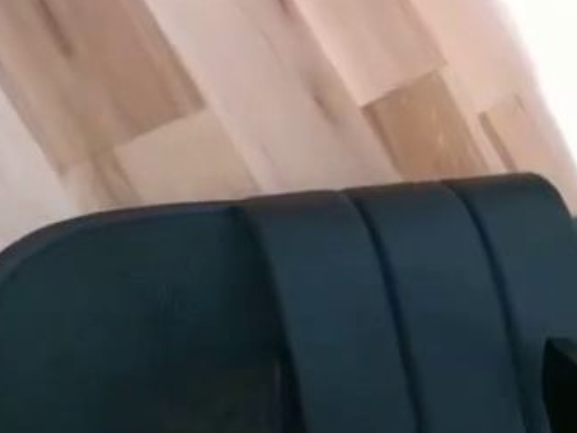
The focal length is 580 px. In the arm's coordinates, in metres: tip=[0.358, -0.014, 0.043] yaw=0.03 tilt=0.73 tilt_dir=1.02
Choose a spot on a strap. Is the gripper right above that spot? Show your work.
Strap: at (410, 350)
Where the gripper would land: (415, 362)
Error right in the image ≈ -0.001 m
Error up in the image ≈ 0.003 m
Image right, in the arm's axes = (cos(yaw), sin(yaw)) = (cos(0.03), sin(0.03)) = (1.000, 0.030)
Image up, in the arm's axes = (-sin(yaw), cos(yaw)) = (-0.030, 1.000)
Move = error right × image right + error up × image up = -0.001 × (1.000, 0.030) + 0.003 × (-0.030, 1.000) = (-0.001, 0.003) m
Target = tip + move = (0.358, -0.014) + (-0.001, 0.003) = (0.357, -0.011) m
Distance to move = √((-0.001)² + 0.003²) = 0.003 m
Lined up (within 0.02 m)? 0.003 < 0.02, so yes
